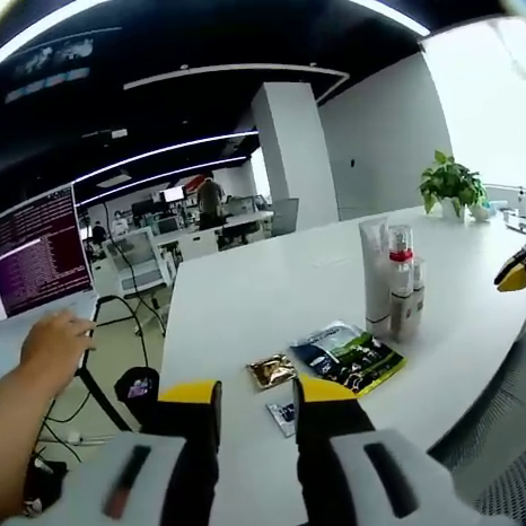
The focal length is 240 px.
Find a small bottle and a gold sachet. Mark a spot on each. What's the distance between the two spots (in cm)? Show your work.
Small bottle: pixel (417, 300), depth ≈ 29.5 cm
Gold sachet: pixel (270, 370), depth ≈ 33.0 cm
Gap across the image ≈ 24.0 cm
Depth gap = 33.0 - 29.5 = 3.5 cm
Straight-line distance = sqrt(gap across the image^2 + depth gap^2) = sqrt(24.0^2 + 3.5^2) = 24.3 cm
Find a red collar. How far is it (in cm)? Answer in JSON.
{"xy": [401, 255], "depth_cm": 30.9}
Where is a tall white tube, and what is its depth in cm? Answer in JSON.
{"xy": [376, 265], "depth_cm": 30.1}
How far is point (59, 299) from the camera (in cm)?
36.3
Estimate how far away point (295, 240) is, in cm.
112.1
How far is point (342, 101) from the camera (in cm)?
299.6
